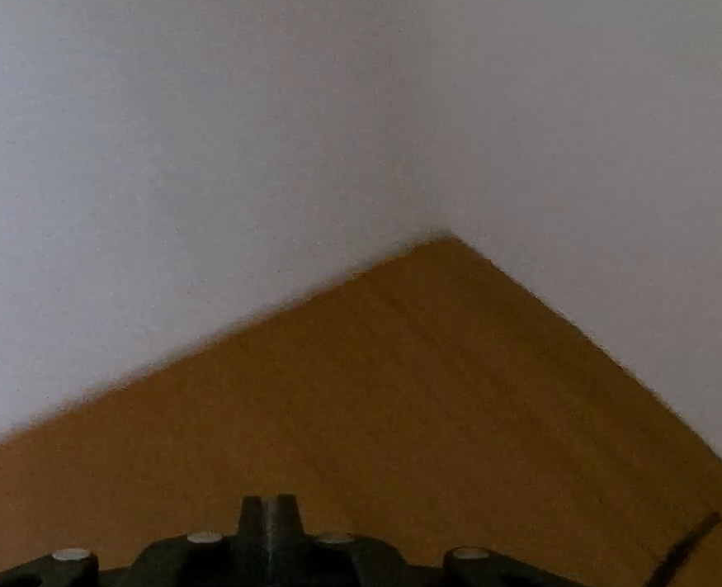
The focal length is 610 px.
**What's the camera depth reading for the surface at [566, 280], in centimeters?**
The distance from the camera to the surface at [566, 280] is 28.6 cm.

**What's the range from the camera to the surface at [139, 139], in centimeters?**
The scene depth at the surface at [139, 139] is 24.3 cm.

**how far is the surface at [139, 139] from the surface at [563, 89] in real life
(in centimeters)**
In the real scene, the surface at [563, 89] and the surface at [139, 139] are separated by 17.6 cm, point to point.

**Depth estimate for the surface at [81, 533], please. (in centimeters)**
From the lens, the surface at [81, 533] is about 22.9 cm away.

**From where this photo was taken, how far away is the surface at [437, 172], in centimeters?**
Relative to the camera, the surface at [437, 172] sits at a depth of 34.2 cm.

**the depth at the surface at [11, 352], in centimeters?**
In this image, the depth of the surface at [11, 352] is roughly 25.3 cm.

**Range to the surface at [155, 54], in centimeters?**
The surface at [155, 54] lies at roughly 22.8 cm from the camera.

